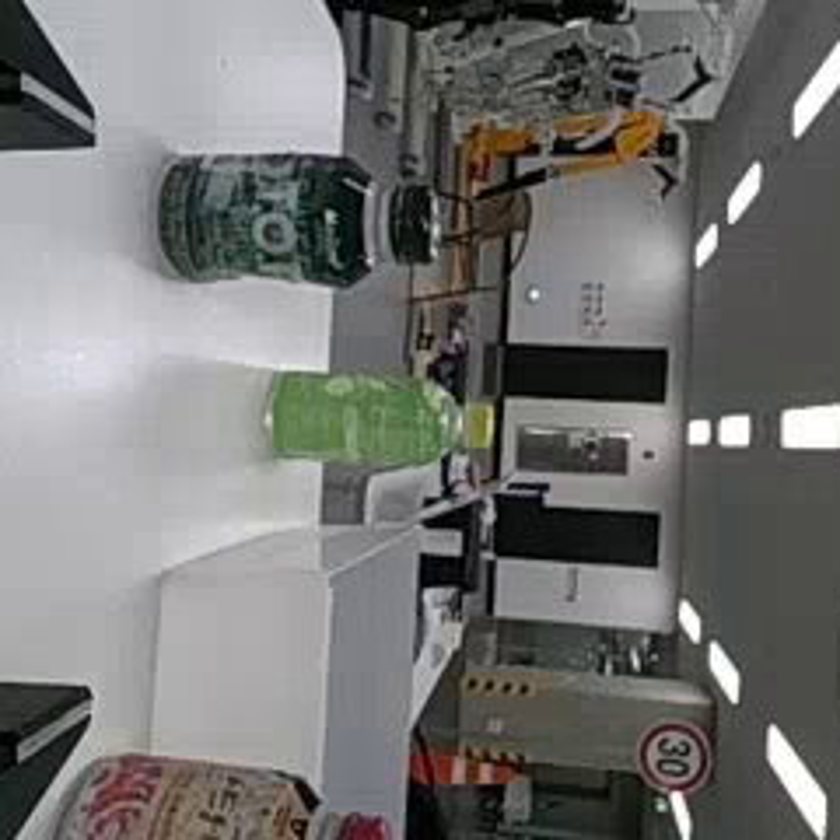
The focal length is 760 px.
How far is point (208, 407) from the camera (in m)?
0.431
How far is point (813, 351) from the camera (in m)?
5.317
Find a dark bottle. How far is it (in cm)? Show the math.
Pixel: (288, 218)
Edge pixels: (159, 220), (435, 220)
Span in pixels = 435 - 159 = 276 px
Real span ≈ 13.2 cm
Depth = focal length · real span / span in pixels = 760 · 13.2 / 276 = 36.3 cm
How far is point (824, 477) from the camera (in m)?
4.980
